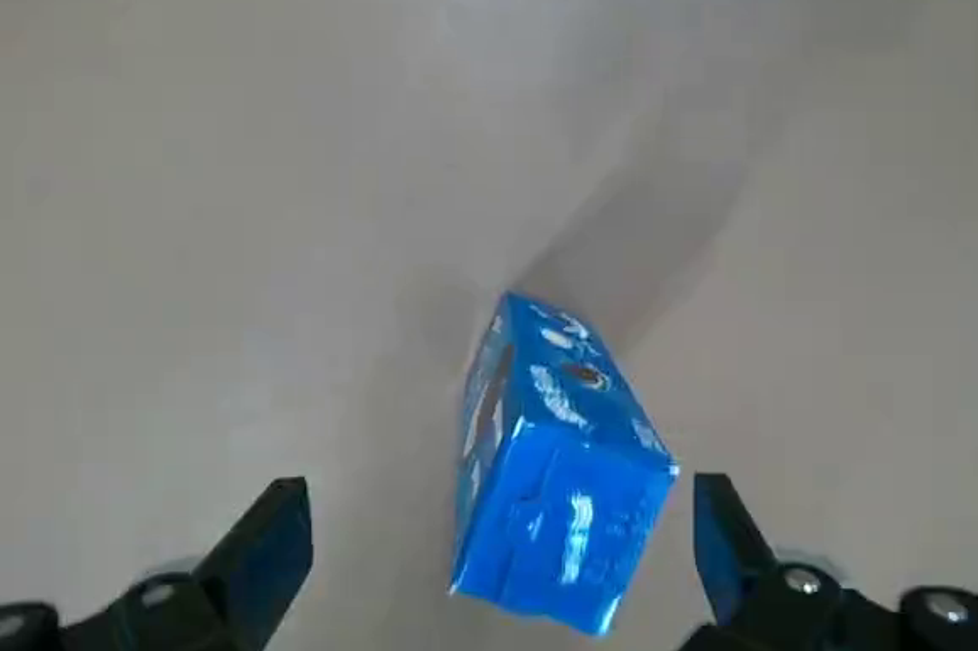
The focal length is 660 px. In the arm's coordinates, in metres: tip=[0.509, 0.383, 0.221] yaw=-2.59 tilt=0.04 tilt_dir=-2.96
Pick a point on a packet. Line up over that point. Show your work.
Packet: at (552, 492)
Going straight down, the gripper lands at: (511, 395)
Gap right in the picture: about 0.012 m
Gap up in the picture: about -0.023 m
Picture right, in the arm's axes = (cos(yaw), sin(yaw)) = (cos(-2.59), sin(-2.59)) = (-0.852, -0.524)
Picture up, in the arm's axes = (-sin(yaw), cos(yaw)) = (0.524, -0.852)
Move = gap right * picture right + gap up * picture up = 0.012 * (-0.852, -0.524) + (-0.023) * (0.524, -0.852) = (-0.022, 0.013) m
Goal = tip + move = (0.509, 0.383) + (-0.022, 0.013) = (0.487, 0.396) m
Length of the move = sqrt((-0.022)^2 + 0.013^2) = 0.026 m
Lined up before moving (within 0.02 m)? 0.026 >= 0.02, so no
